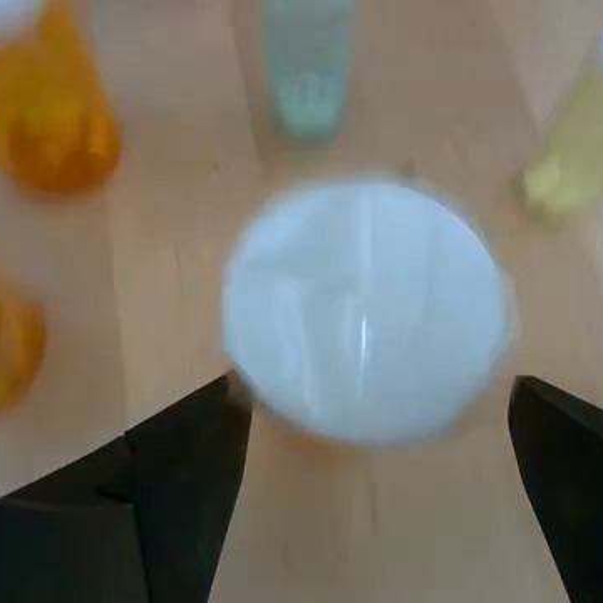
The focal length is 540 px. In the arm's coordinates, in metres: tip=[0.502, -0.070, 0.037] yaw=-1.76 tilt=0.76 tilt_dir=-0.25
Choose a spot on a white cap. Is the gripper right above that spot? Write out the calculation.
White cap: at (371, 304)
Where the gripper would land: (383, 402)
Gap right in the image ≈ -0.005 m
Gap up in the image ≈ 0.010 m
Image right, in the arm's axes = (cos(yaw), sin(yaw)) = (cos(-1.76), sin(-1.76)) = (-0.188, -0.982)
Image up, in the arm's axes = (-sin(yaw), cos(yaw)) = (0.982, -0.188)
Move = gap right * image right + gap up * image up = -0.005 * (-0.188, -0.982) + 0.010 * (0.982, -0.188) = (0.011, 0.003) m
New position = tip + move = (0.502, -0.070) + (0.011, 0.003) = (0.513, -0.067) m
Distance to move = sqrt(0.011^2 + 0.003^2) = 0.011 m
Lined up (within 0.02 m)? 0.011 < 0.02, so yes
